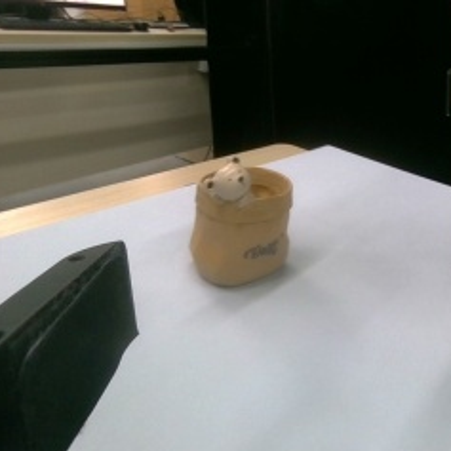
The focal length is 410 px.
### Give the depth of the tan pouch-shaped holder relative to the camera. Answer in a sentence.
It's about 0.309 metres away.

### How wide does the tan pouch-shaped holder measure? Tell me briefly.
0.072 metres, roughly.

